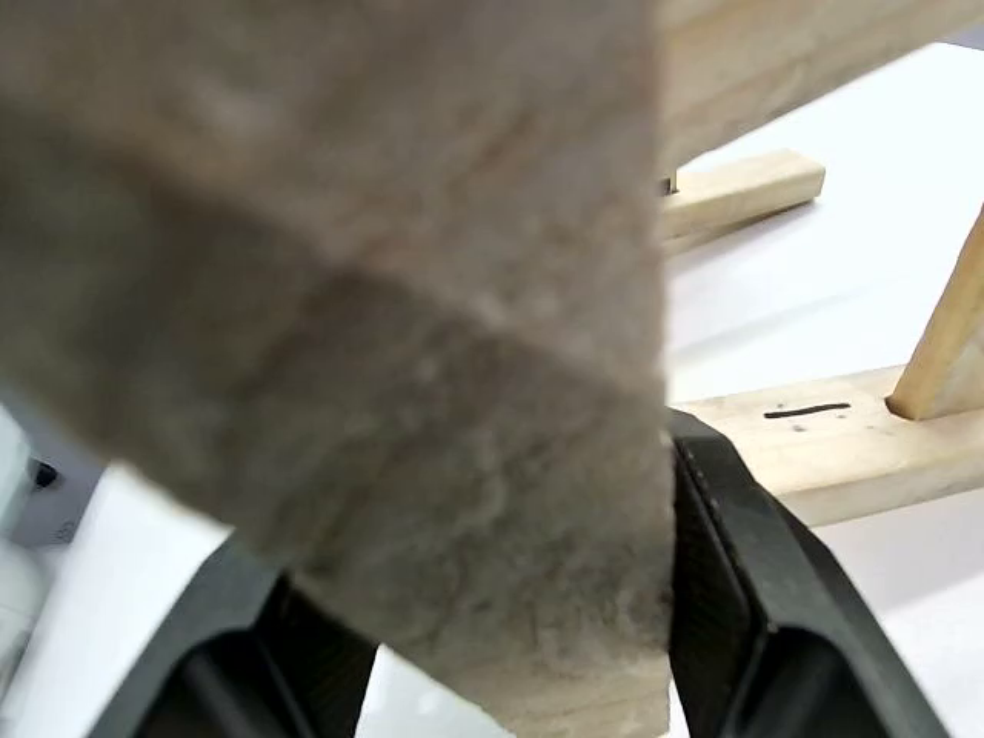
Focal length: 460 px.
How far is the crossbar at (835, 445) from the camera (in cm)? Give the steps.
Real span ≈ 4.4 cm
Endpoints: (825, 381), (848, 519)
Span in pixels = sqrt((848 - 825)^2 + (519 - 381)^2) = 140 px
Depth = focal length * real span / span in pixels = 460 * 4.4 / 140 = 14.5 cm
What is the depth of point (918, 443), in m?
0.134
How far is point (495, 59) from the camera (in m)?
0.036
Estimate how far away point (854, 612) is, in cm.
5.4
